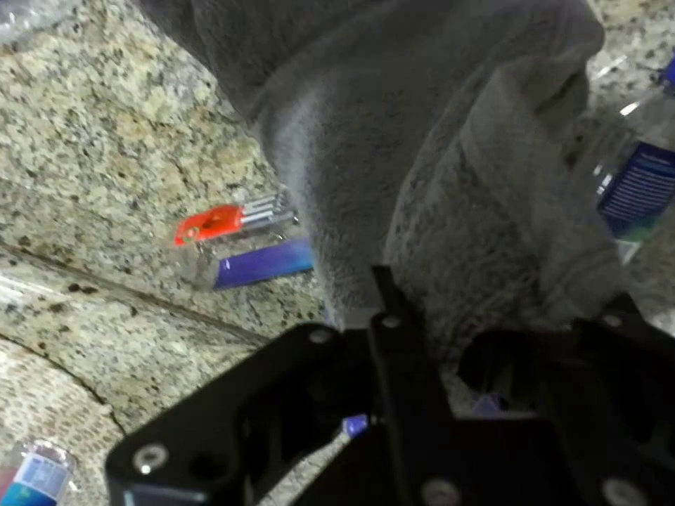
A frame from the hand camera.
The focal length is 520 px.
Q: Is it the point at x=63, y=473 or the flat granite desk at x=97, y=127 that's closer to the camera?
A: The flat granite desk at x=97, y=127 is nearer.
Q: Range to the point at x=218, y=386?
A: The depth is 4.0 inches.
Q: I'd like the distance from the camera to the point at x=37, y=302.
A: The point at x=37, y=302 sits about 16.1 inches away.
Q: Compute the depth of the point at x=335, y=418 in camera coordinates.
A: Roughly 4.9 inches.
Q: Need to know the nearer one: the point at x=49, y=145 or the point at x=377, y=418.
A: Pretty sure it's the point at x=377, y=418.
